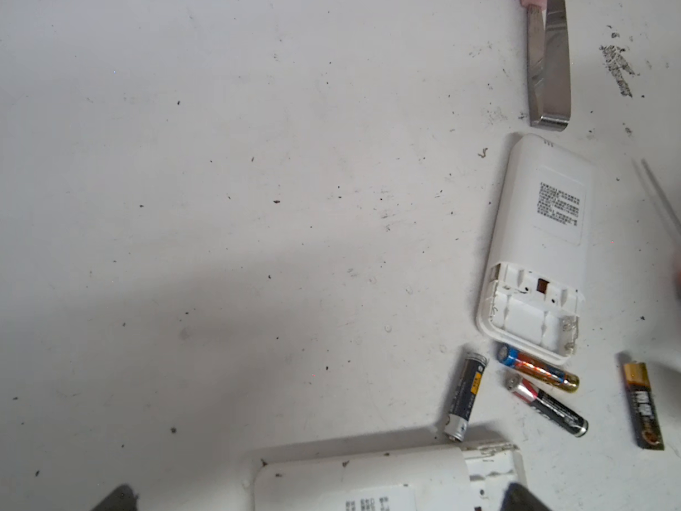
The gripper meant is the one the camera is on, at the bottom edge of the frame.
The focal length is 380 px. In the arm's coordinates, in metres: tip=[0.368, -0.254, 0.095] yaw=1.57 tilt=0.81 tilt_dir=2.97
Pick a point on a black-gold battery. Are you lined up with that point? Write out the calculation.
Black-gold battery: at (637, 379)
Spot straight below the gripper: (284, 471)
Gap right in the picture ≈ 0.194 m
Gap up in the picture ≈ 0.038 m
Picture right, in the arm's axes = (cos(yaw), sin(yaw)) = (cos(1.57), sin(1.57)) = (0.001, 1.000)
Picture up, in the arm's axes = (-sin(yaw), cos(yaw)) = (-1.000, 0.001)
Move = gap right * picture right + gap up * picture up = 0.194 * (0.001, 1.000) + 0.038 * (-1.000, 0.001) = (-0.038, 0.194) m
Goal = tip + move = (0.368, -0.254) + (-0.038, 0.194) = (0.330, -0.060) m
Length of the move = sqrt((-0.038)^2 + 0.194^2) = 0.198 m
Lined up (within 0.02 m)? 0.198 >= 0.02, so no
